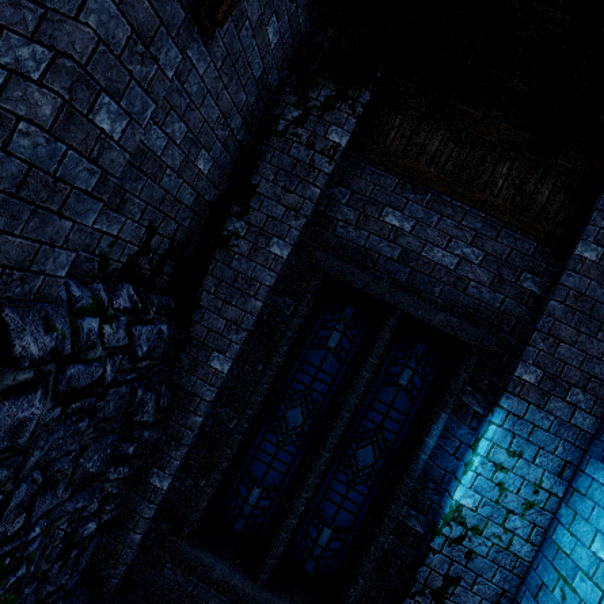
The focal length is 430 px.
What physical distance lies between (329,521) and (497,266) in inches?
146

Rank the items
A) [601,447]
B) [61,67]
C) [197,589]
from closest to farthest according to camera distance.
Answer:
[61,67]
[601,447]
[197,589]

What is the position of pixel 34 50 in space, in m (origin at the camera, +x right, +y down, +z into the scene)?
(-1.34, -1.26, 2.17)

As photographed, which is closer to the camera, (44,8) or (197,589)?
(44,8)

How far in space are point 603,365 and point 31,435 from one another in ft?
17.3

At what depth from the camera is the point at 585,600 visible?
3816 millimetres

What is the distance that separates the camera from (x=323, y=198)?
17.4ft

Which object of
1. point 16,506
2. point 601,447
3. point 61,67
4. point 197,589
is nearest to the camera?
point 61,67

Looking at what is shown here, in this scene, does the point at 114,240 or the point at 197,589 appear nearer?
the point at 114,240

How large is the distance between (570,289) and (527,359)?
888 millimetres

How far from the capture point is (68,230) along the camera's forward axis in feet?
8.87

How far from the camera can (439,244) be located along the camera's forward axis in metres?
5.13

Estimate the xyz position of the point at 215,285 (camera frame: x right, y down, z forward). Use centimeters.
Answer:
(-101, -20, 509)

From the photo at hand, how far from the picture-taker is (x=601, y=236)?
466 cm

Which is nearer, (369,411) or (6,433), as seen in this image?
(6,433)

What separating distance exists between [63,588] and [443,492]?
4.18 metres

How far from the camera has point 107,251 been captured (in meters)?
3.70

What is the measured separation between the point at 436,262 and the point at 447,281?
0.26 m

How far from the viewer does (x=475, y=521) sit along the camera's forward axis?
4634mm

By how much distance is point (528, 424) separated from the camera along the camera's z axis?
4.63 metres

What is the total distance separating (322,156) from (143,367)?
3.07m

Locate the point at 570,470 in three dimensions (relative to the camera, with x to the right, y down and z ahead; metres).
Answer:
(2.83, 1.76, 4.56)

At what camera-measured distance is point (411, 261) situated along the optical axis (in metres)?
5.15
